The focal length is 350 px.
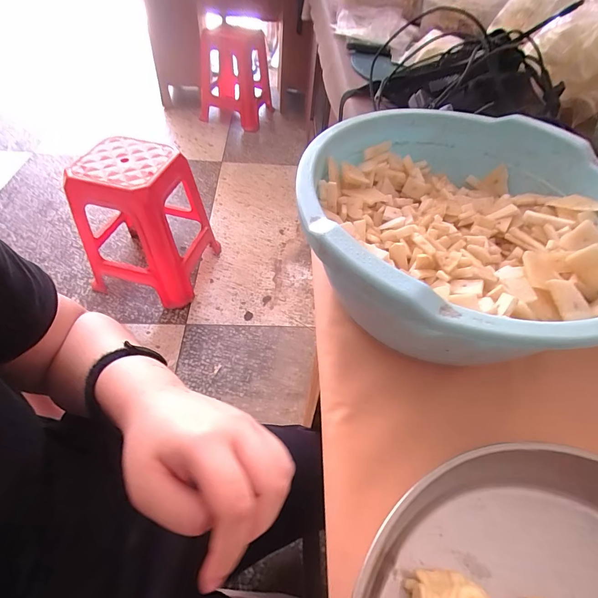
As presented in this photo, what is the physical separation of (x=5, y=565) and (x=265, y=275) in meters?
1.134

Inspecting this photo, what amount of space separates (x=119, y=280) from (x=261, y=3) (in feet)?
6.575

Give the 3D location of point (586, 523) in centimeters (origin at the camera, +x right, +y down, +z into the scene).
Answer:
(26.5, 20.7, 32.1)

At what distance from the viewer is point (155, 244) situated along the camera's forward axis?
1.093 m

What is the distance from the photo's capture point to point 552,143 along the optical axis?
457mm

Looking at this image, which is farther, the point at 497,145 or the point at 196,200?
the point at 196,200

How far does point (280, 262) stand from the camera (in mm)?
1425

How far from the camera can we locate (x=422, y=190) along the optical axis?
499 mm

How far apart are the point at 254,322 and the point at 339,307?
2.735 feet

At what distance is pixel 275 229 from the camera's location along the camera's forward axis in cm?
151.8

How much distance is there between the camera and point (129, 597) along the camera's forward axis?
1.124 ft

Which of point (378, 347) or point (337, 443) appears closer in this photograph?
point (337, 443)

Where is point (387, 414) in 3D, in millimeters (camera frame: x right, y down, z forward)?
(94, 123, 370)

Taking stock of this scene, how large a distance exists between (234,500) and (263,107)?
2.277 meters

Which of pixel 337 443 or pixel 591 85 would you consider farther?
pixel 591 85

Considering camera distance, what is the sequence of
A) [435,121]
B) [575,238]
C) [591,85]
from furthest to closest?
[591,85] → [435,121] → [575,238]

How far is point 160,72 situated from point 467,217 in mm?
2188

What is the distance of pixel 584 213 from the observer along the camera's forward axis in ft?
1.334

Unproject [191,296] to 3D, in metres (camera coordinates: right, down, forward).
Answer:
(-0.395, -0.009, 1.279)

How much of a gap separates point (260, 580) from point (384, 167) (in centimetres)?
92.1

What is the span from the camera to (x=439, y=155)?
52.6 cm

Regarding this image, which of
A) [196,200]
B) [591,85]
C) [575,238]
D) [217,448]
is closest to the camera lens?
[217,448]

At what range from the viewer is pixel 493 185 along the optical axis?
0.513 meters
